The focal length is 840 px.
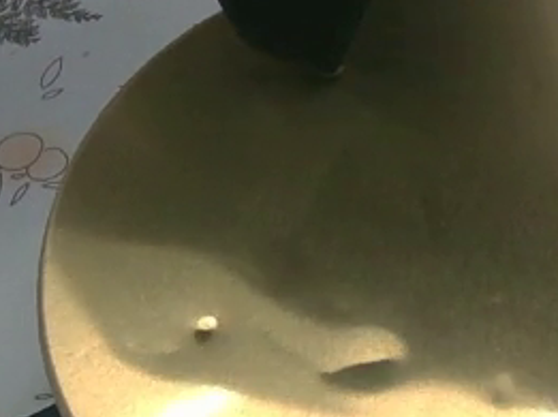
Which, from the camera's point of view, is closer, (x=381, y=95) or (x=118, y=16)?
(x=381, y=95)

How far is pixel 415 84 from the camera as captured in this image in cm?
10.0

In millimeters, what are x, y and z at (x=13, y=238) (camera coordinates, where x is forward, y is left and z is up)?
(178, 52, -6)

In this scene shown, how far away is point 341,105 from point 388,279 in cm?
2.3

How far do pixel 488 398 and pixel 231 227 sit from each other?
0.033 metres

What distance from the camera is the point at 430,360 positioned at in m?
0.083

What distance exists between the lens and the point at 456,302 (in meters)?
0.086

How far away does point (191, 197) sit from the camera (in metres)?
0.097

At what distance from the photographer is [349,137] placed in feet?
0.319

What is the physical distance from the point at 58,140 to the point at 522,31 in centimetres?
11.7

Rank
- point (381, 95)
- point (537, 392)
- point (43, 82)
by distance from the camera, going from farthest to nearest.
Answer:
1. point (43, 82)
2. point (381, 95)
3. point (537, 392)

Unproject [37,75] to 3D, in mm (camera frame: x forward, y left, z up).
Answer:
(201, 53, 29)

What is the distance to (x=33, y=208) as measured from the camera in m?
0.181

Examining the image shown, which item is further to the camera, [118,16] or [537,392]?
[118,16]

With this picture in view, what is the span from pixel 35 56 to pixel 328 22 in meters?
0.124

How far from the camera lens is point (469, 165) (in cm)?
9.3

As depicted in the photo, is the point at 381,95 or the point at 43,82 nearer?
the point at 381,95

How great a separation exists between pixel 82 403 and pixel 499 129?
2.12 inches

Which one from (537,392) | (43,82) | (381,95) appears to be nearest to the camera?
(537,392)

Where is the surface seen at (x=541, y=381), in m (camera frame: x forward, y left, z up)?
(0.080, -0.026, -0.017)

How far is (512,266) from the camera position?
0.086 m

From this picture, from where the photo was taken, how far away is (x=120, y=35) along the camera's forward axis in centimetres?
20.6
